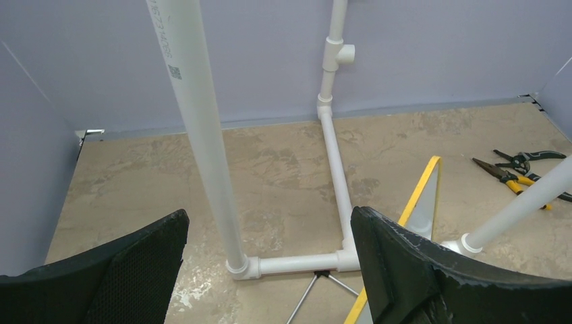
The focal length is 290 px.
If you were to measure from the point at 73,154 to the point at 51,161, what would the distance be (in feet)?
0.222

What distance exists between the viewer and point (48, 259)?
0.466 meters

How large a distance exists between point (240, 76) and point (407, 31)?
35.3cm

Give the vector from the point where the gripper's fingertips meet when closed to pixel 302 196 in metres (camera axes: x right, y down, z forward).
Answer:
(0.031, 0.038, 0.409)

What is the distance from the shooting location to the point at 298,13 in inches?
20.44

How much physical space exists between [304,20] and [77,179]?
53.1 cm

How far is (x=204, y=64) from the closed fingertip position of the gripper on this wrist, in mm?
93

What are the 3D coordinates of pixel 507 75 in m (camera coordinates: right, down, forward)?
(0.550, -0.226, 0.726)

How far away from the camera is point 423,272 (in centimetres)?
7.6

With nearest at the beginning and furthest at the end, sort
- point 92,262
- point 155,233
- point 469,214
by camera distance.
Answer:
point 92,262 < point 155,233 < point 469,214

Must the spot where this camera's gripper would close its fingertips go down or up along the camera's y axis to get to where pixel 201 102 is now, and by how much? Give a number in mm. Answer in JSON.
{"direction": "up", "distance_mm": 63}

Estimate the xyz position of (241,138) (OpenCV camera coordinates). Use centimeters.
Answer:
(-10.8, -5.6, 63.5)

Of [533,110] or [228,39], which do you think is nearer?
[228,39]

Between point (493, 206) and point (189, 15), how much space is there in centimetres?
63.8

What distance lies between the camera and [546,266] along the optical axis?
1.636ft

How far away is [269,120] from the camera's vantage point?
680mm

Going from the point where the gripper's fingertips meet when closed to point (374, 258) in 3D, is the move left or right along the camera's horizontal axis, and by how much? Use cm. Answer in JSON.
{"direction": "right", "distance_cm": 4.2}

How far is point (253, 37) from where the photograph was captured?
1.771ft

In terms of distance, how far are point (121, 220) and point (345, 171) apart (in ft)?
1.414

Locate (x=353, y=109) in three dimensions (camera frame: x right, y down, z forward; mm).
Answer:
(157, -136, 718)

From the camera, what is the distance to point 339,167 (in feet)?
1.869

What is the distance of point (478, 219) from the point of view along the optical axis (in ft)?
1.791

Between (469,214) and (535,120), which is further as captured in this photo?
(535,120)

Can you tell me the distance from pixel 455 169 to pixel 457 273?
0.632 m

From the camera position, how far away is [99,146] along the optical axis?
606mm

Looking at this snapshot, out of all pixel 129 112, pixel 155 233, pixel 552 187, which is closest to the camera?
pixel 155 233

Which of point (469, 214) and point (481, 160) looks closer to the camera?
point (469, 214)
